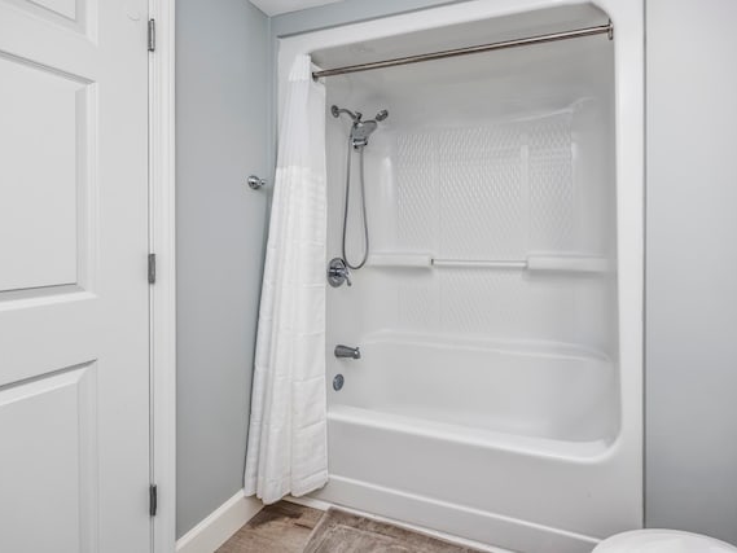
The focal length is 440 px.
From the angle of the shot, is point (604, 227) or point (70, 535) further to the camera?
point (604, 227)

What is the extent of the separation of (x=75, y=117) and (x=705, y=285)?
1885mm

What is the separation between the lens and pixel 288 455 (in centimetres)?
180

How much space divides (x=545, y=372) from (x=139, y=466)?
186cm

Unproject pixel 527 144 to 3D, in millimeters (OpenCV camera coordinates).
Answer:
(847, -703, 2343)

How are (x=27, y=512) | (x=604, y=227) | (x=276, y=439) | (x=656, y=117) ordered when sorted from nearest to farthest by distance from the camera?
(x=27, y=512)
(x=656, y=117)
(x=276, y=439)
(x=604, y=227)

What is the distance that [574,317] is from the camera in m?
2.29

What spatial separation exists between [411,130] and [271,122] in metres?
0.99

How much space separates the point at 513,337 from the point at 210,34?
1.99m

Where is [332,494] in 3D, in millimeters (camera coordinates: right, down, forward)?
(-156, 930, 1876)

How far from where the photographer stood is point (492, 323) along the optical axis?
2.44 meters

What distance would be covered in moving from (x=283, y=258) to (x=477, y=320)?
4.05 ft

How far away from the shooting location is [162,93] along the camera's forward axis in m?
1.34

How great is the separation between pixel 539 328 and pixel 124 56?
2148 mm

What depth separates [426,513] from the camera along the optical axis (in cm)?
172

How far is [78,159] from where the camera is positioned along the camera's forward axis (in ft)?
3.68

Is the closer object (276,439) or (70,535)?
(70,535)

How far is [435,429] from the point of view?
5.63 feet

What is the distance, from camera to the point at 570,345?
7.48 ft

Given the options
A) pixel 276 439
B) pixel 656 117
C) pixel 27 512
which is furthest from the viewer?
pixel 276 439

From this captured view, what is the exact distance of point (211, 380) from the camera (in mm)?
1633

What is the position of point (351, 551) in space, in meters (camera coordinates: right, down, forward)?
(-0.06, 1.01, 1.61)

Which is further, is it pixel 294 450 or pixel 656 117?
pixel 294 450
